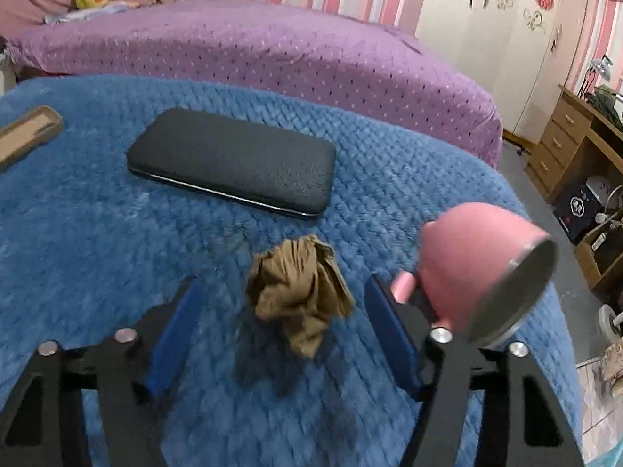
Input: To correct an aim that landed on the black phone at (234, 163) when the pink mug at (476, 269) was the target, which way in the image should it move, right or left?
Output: right
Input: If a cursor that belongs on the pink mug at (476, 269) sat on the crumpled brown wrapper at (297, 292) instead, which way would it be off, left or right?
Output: left
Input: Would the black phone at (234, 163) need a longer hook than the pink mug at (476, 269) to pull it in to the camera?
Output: yes
